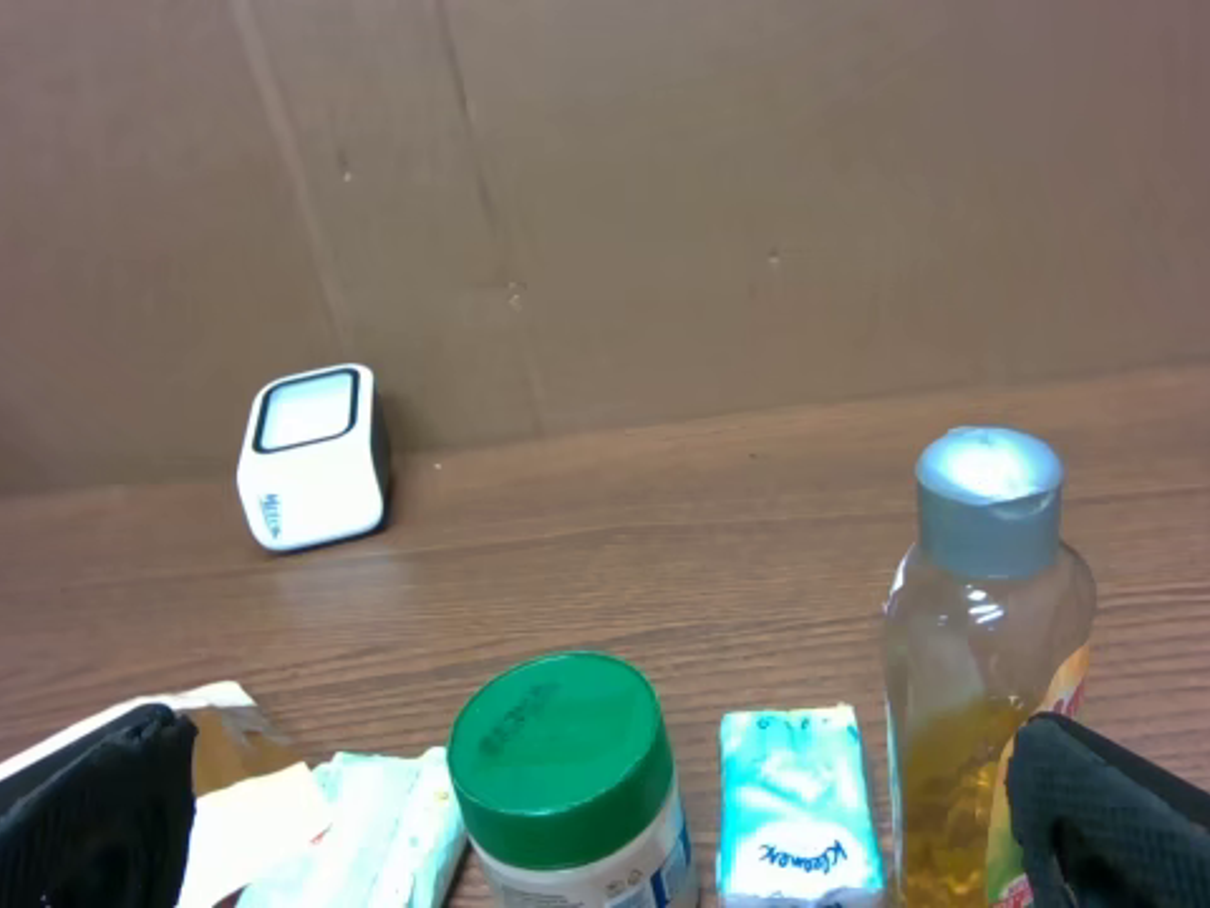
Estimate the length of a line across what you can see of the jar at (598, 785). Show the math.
True span ≈ 6.1 cm
Opposite edges: (461, 814), (673, 770)
Span in pixels = sqrt((673 - 461)^2 + (814 - 770)^2) = 217 px
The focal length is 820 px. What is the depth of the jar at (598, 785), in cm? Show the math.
Distance from the camera = focal length * true span / span in pixels = 820 * 6.1 / 217 = 23.1 cm
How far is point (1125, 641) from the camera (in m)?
0.341
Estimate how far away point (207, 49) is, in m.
0.557
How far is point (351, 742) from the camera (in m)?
0.373
